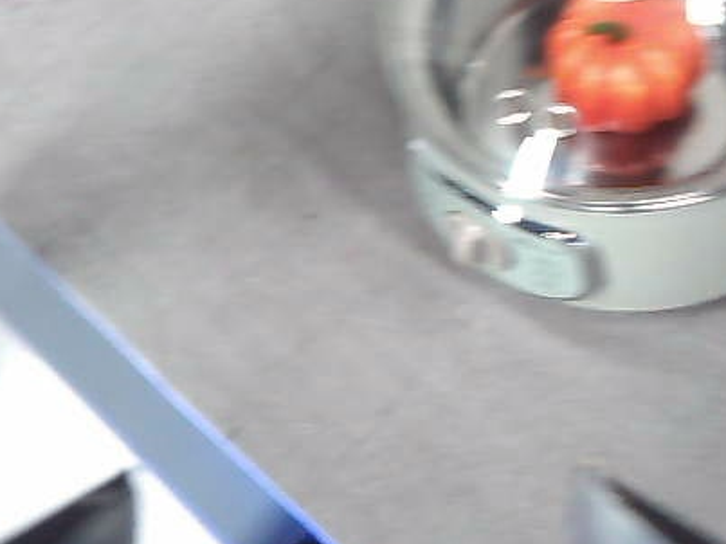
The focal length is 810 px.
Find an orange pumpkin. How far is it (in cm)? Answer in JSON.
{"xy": [624, 62], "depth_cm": 41.1}
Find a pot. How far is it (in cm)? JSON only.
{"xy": [667, 215], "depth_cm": 34.9}
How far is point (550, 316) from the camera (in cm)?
48.1
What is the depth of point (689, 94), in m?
0.421
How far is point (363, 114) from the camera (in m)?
0.570
